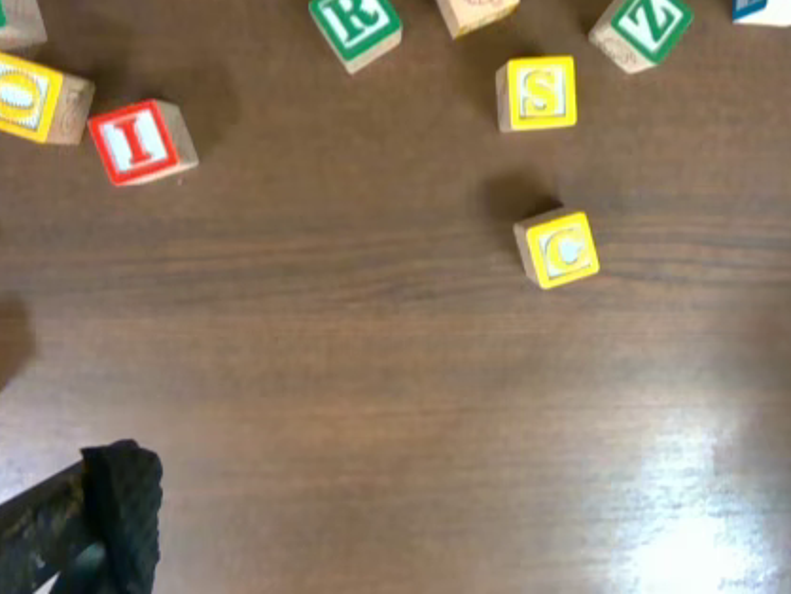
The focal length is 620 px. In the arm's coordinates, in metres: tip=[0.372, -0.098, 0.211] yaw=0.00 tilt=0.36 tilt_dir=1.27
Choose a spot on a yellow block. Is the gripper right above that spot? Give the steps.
Yellow block: pixel (19, 84)
Going straight down, the gripper lands at: (410, 271)
Gap right in the image ≈ -0.163 m
Gap up in the image ≈ 0.083 m
Image right, in the arm's axes = (cos(yaw), sin(yaw)) = (cos(0.00), sin(0.00)) = (1.000, 0.000)
Image up, in the arm's axes = (-sin(yaw), cos(yaw)) = (0.000, 1.000)
Move = gap right × image right + gap up × image up = -0.163 × (1.000, 0.000) + 0.083 × (0.000, 1.000) = (-0.163, 0.083) m
Goal = tip + move = (0.372, -0.098) + (-0.163, 0.083) = (0.209, -0.015) m
Distance to move = √((-0.163)² + 0.083²) = 0.183 m
Lined up (within 0.02 m)? 0.183 ≥ 0.02, so no
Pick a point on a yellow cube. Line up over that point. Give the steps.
Yellow cube: pixel (555, 237)
Going straight down, the gripper lands at: (410, 271)
Gap right in the image ≈ 0.066 m
Gap up in the image ≈ 0.020 m
Image right, in the arm's axes = (cos(yaw), sin(yaw)) = (cos(0.00), sin(0.00)) = (1.000, 0.000)
Image up, in the arm's axes = (-sin(yaw), cos(yaw)) = (0.000, 1.000)
Move = gap right × image right + gap up × image up = 0.066 × (1.000, 0.000) + 0.020 × (0.000, 1.000) = (0.066, 0.020) m
Goal = tip + move = (0.372, -0.098) + (0.066, 0.020) = (0.438, -0.078) m
Distance to move = √(0.066² + 0.020²) = 0.069 m
Lined up to begin with (within 0.02 m)? 0.069 ≥ 0.02, so no
